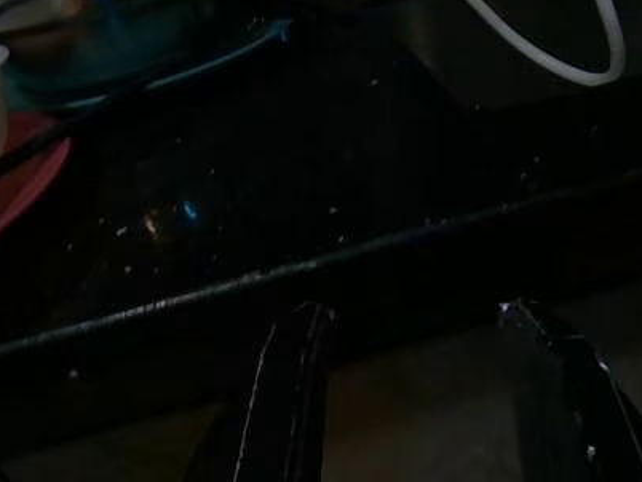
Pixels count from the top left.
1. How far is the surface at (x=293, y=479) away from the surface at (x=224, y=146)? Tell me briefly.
Around 0.242 metres, point to point.
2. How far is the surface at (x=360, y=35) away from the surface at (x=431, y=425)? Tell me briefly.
Around 0.246 metres, point to point.
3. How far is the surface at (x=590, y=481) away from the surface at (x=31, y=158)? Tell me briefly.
Around 0.283 metres, point to point.
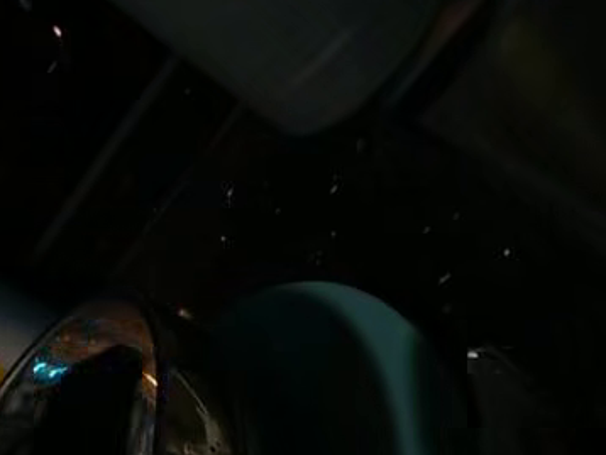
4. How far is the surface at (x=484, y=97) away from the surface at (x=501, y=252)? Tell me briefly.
Around 0.159 metres, point to point.
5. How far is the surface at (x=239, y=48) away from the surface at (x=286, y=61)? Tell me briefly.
Around 0.022 metres, point to point.
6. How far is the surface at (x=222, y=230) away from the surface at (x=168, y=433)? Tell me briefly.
Around 0.276 metres, point to point.
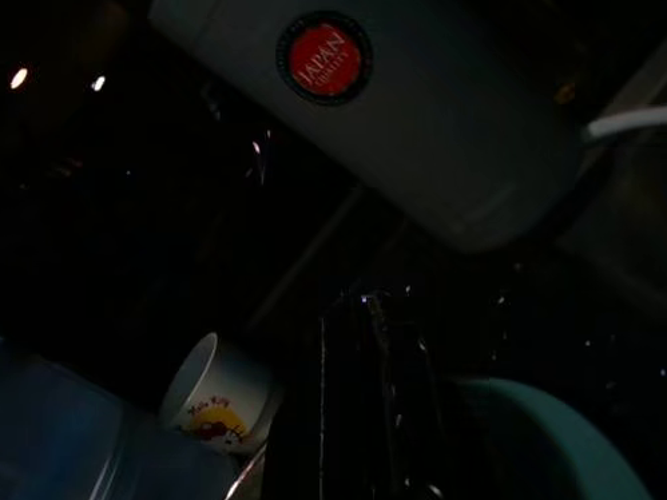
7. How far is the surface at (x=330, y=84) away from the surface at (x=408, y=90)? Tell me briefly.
Around 0.045 metres, point to point.
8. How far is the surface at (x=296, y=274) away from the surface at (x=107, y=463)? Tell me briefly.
Around 0.210 metres, point to point.
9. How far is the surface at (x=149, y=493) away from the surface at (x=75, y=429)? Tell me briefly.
Around 0.073 metres, point to point.
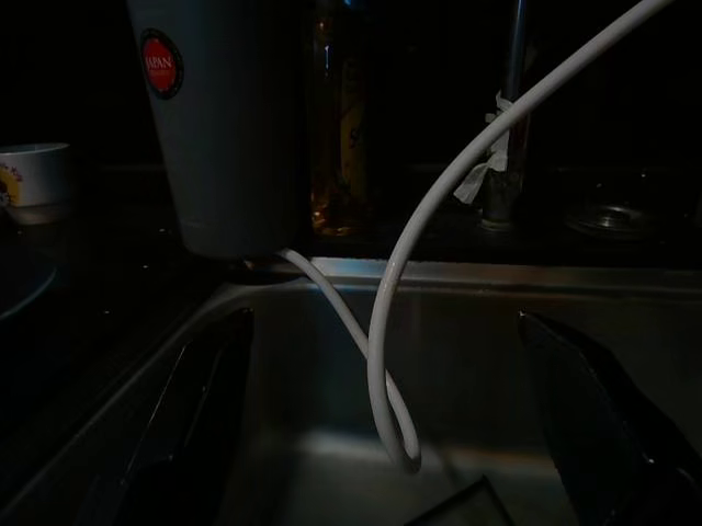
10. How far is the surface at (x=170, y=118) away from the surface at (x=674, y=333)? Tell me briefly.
Around 0.444 metres, point to point.
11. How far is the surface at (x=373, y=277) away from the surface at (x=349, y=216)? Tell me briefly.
Around 0.072 metres, point to point.
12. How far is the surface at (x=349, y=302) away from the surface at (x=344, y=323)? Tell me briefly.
Around 0.020 metres, point to point.
